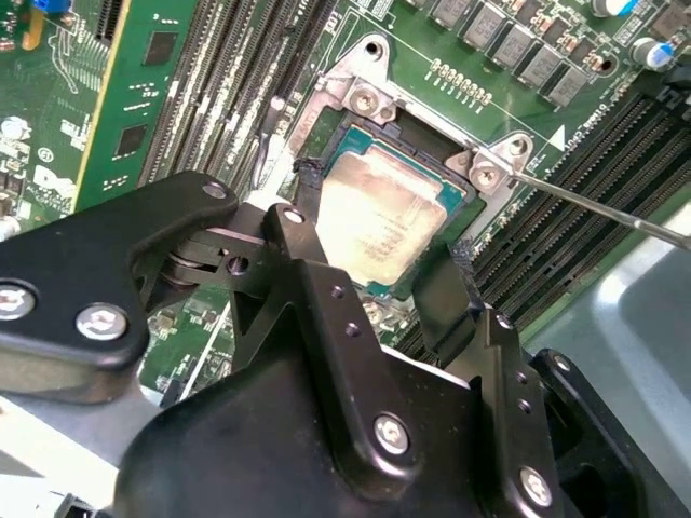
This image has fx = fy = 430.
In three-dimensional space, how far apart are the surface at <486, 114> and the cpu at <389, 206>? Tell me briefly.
approx 0.042 metres
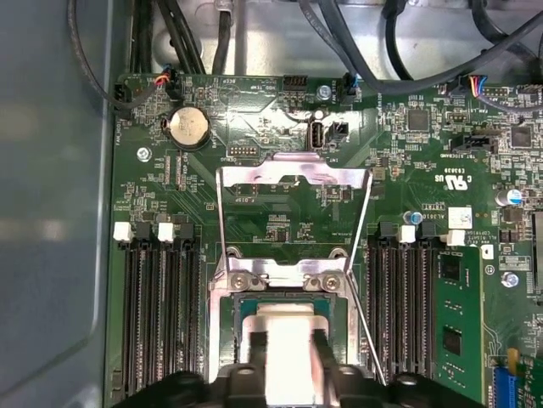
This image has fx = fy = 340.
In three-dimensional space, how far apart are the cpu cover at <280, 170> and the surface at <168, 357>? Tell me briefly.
approx 0.110 metres
